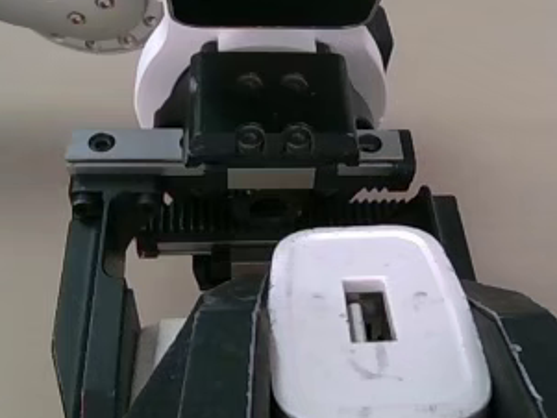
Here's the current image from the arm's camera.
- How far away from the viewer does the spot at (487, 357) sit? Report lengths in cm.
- 7.5 centimetres
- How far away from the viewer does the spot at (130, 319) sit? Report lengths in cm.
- 15.0 centimetres
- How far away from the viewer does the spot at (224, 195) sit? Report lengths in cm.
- 16.5 centimetres
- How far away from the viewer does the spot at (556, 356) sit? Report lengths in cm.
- 7.1 centimetres
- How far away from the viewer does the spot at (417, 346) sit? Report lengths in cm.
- 7.4 centimetres
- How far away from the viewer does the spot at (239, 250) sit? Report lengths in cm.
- 17.0 centimetres
